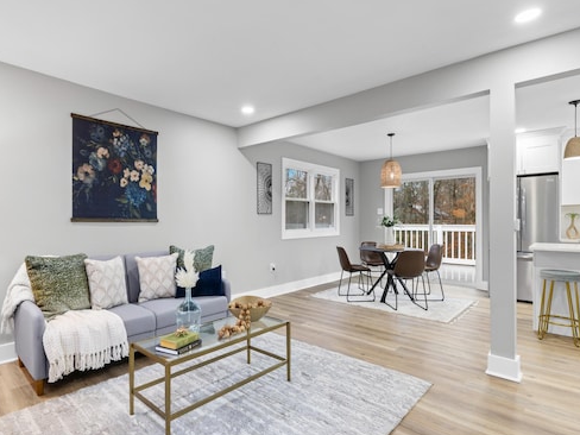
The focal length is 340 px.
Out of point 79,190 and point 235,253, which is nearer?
point 79,190

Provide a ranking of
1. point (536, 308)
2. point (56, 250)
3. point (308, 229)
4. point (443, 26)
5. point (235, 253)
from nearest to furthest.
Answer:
point (443, 26)
point (56, 250)
point (536, 308)
point (235, 253)
point (308, 229)

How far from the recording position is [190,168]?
171 inches

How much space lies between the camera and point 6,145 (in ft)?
9.26

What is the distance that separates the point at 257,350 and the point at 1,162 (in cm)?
275

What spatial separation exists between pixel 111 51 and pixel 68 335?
2.25m

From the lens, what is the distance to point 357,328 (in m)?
3.91

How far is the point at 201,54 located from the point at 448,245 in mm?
6074

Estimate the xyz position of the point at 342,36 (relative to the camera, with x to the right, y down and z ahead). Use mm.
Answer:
(382, -1353, 2669)

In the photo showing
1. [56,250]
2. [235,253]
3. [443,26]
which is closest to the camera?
[443,26]

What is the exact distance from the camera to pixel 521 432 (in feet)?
6.80

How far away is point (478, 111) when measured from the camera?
178 inches

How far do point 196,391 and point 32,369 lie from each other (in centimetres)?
116

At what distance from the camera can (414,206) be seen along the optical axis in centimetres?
745

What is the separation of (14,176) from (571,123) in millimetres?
6653

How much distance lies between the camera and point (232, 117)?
4478mm

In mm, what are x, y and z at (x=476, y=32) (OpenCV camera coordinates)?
(1331, -1332, 2670)

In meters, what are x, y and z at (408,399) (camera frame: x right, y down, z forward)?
(0.80, 1.26, 2.38)

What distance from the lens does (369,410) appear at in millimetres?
2222

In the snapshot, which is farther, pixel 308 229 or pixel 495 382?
pixel 308 229

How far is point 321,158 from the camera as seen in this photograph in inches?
269

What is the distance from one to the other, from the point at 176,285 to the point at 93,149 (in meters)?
1.64

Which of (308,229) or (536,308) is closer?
(536,308)
